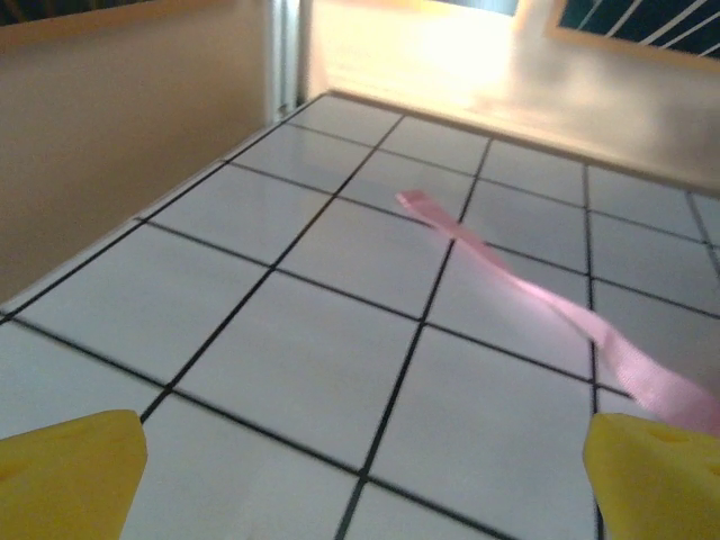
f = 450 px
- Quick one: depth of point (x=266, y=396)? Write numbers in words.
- two hundred thirteen millimetres
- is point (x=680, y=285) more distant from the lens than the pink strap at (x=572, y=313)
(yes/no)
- yes
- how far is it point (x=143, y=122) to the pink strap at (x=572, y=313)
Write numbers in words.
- three hundred thirty-nine millimetres
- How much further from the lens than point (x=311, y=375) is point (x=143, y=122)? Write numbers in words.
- one hundred nineteen millimetres
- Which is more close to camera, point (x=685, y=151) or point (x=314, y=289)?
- point (x=314, y=289)
